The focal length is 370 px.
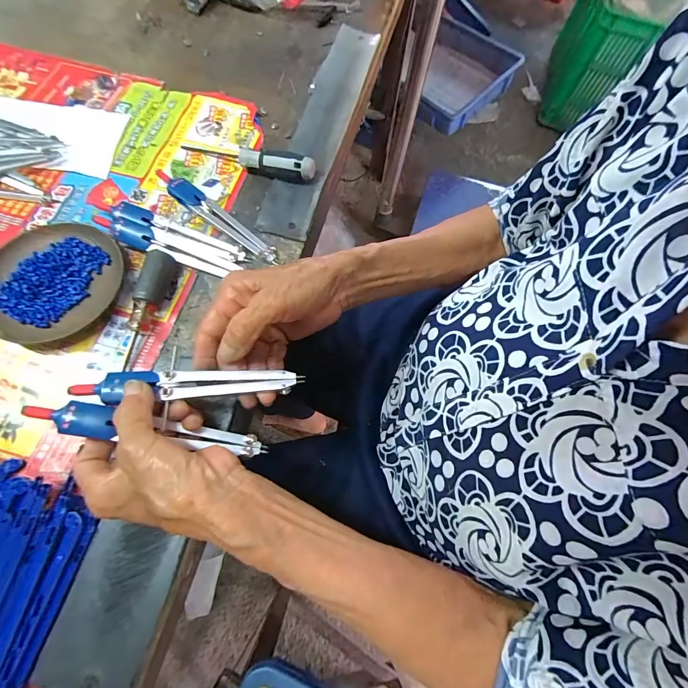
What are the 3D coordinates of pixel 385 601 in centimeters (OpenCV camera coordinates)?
(2.2, 13.9, 19.8)

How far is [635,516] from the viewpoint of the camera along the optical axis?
134 mm

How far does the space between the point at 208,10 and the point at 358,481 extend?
647mm

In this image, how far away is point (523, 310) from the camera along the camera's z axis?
21.7 cm

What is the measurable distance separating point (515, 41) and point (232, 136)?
1.902 meters

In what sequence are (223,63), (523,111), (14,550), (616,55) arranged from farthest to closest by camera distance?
(523,111)
(616,55)
(223,63)
(14,550)

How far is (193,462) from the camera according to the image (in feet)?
0.664

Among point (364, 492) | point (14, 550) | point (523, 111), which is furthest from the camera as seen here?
point (523, 111)

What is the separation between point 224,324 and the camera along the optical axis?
10.14 inches

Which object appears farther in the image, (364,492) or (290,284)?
(364,492)

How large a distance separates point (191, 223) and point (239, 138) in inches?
4.90

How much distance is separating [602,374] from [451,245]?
18.6 centimetres

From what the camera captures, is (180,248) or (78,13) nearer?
(180,248)

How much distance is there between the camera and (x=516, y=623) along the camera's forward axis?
20.0 centimetres

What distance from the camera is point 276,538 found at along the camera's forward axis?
0.196 m

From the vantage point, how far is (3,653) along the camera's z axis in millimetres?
221

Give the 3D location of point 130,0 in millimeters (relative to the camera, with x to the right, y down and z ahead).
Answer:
(-292, -470, 500)

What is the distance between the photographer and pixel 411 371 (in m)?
0.304

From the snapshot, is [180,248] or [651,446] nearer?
[651,446]

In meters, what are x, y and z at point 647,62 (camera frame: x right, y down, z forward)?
(0.156, -0.145, 0.187)

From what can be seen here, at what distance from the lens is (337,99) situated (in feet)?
1.404

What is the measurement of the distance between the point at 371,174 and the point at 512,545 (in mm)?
1225

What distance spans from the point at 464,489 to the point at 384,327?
0.256m
